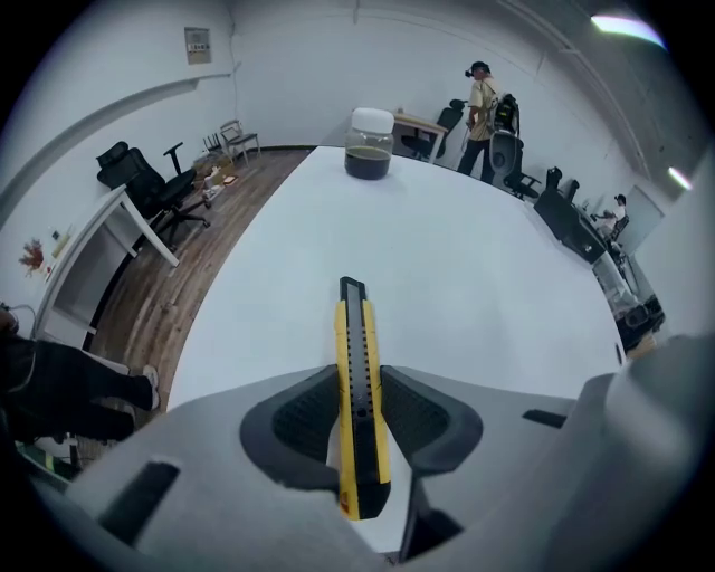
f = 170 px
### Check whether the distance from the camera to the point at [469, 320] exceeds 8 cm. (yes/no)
Yes.

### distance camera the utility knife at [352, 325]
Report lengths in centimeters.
It's 11.2 cm away.

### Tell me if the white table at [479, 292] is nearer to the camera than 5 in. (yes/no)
No.

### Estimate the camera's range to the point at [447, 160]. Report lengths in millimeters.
Approximately 2135 mm.

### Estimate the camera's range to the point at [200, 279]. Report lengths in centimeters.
I'd say 90.7 cm.

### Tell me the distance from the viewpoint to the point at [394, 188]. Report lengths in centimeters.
It's about 24.2 cm away.

